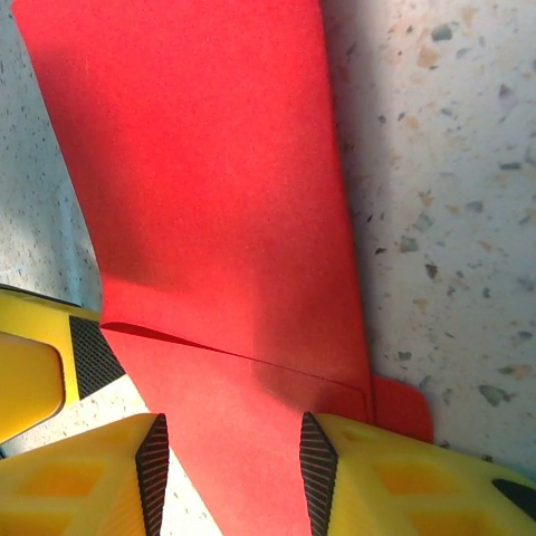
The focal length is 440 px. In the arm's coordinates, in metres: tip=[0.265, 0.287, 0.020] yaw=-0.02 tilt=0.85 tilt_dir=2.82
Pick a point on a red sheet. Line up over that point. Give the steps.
Red sheet: pixel (189, 106)
Spot straight below the gripper: (274, 413)
Gap right in the image ≈ -0.022 m
Gap up in the image ≈ 0.069 m
Image right, in the arm's axes = (cos(yaw), sin(yaw)) = (cos(-0.02), sin(-0.02)) = (1.000, -0.020)
Image up, in the arm's axes = (-sin(yaw), cos(yaw)) = (0.020, 1.000)
Move = gap right * image right + gap up * image up = -0.022 * (1.000, -0.020) + 0.069 * (0.020, 1.000) = (-0.021, 0.069) m
Target = tip + move = (0.265, 0.287) + (-0.021, 0.069) = (0.244, 0.356) m
Distance to move = sqrt((-0.021)^2 + 0.069^2) = 0.072 m
Lined up before moving (within 0.02 m)? 0.072 >= 0.02, so no
